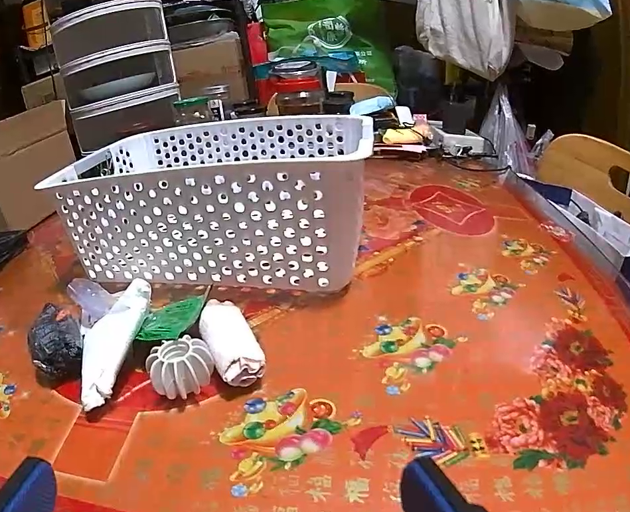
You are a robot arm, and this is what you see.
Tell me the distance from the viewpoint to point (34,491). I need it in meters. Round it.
About 0.07 m from the camera.

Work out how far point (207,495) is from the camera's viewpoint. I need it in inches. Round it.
It's 7 in away.

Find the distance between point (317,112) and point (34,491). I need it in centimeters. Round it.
Straight line: 78 cm.

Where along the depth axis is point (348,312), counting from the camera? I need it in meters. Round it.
Its depth is about 0.33 m.

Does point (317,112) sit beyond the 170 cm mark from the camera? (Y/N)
N.

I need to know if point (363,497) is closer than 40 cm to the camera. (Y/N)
Y.

